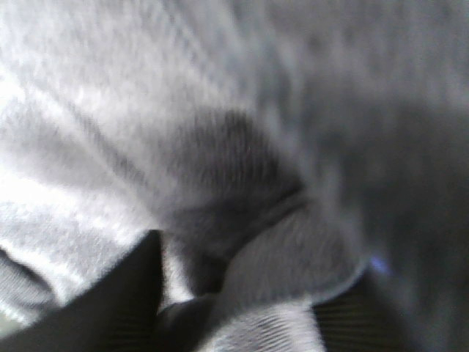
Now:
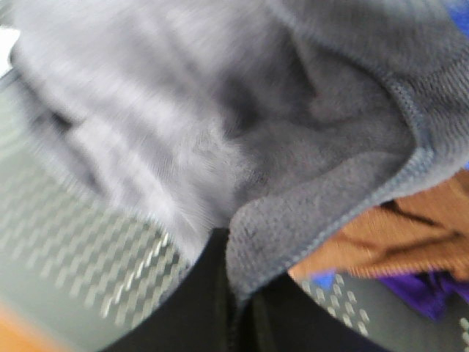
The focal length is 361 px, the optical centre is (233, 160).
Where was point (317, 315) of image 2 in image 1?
on the gripper
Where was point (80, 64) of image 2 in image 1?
out of view
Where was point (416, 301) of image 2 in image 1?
out of view
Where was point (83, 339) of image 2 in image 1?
out of view
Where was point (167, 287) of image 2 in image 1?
out of view
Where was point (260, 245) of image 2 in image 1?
moved
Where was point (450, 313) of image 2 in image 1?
out of view
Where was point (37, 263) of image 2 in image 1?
out of view
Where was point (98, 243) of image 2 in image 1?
out of view
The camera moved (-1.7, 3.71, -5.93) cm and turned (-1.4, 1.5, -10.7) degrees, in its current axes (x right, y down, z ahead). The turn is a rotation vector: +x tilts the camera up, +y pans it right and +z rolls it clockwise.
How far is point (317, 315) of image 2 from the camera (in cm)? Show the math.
Match in image 1: it moves with the camera, so can't triangulate
Depth ≈ 7.0 cm
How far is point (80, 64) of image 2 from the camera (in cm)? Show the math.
Match in image 1: out of view, so can't triangulate
Depth ≈ 19.1 cm
